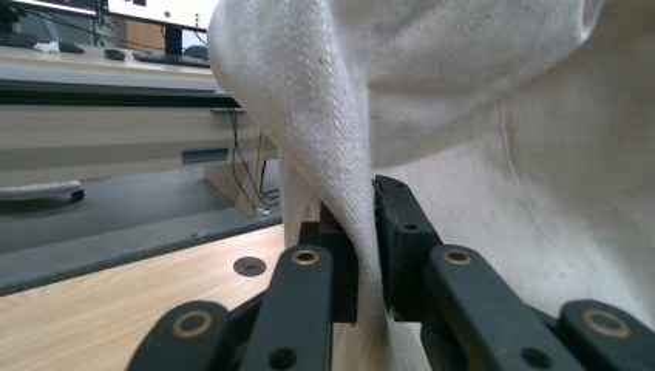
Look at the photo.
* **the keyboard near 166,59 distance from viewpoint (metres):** 1.50
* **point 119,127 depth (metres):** 1.26
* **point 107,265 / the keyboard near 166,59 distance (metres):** 0.91
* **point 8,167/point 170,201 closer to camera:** point 8,167
